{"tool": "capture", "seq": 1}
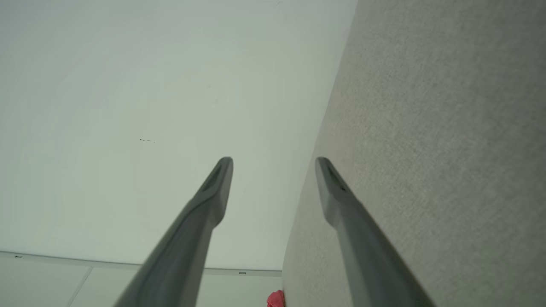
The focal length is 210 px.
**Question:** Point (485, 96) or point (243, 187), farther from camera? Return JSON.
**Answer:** {"estimate": "point (243, 187)"}

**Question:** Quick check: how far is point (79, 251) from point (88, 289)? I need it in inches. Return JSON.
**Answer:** {"estimate_in": 8.6}

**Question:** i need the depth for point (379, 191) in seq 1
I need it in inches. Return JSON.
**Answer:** {"estimate_in": 8.3}

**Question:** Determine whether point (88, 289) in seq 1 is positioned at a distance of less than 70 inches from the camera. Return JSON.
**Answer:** {"estimate": true}

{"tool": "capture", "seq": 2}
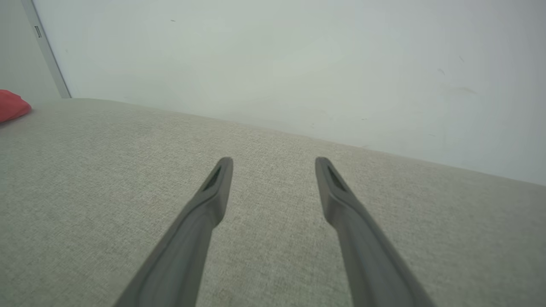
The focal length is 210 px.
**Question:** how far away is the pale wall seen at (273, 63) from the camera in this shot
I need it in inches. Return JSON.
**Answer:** {"estimate_in": 18.9}

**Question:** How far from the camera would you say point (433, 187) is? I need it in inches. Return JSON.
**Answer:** {"estimate_in": 8.7}

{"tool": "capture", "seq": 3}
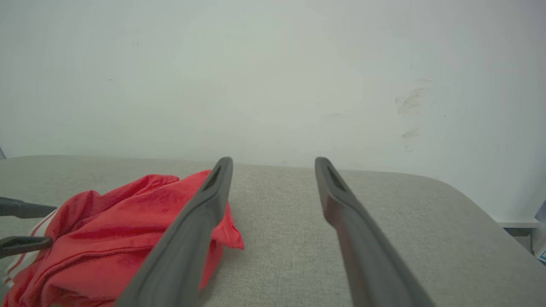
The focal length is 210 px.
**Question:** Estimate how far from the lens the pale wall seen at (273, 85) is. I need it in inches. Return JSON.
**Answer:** {"estimate_in": 22.0}

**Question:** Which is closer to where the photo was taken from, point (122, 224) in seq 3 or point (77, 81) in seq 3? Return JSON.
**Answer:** {"estimate": "point (122, 224) in seq 3"}

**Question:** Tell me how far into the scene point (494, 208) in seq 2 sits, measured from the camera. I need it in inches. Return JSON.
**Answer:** {"estimate_in": 7.7}

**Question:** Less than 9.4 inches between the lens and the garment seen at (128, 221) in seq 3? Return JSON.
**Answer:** {"estimate": true}

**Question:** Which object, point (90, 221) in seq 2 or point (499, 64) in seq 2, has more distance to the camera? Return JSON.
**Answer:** {"estimate": "point (499, 64) in seq 2"}

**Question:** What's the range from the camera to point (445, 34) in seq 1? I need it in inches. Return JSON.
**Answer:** {"estimate_in": 5.9}

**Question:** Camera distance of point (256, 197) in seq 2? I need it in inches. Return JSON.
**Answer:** {"estimate_in": 7.5}

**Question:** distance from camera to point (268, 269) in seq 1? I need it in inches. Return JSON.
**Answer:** {"estimate_in": 46.3}

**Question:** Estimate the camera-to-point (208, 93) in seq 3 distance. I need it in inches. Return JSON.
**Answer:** {"estimate_in": 23.0}

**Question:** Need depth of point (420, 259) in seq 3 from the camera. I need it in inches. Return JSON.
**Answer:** {"estimate_in": 9.4}

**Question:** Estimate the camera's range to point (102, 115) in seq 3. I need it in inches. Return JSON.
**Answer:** {"estimate_in": 25.4}

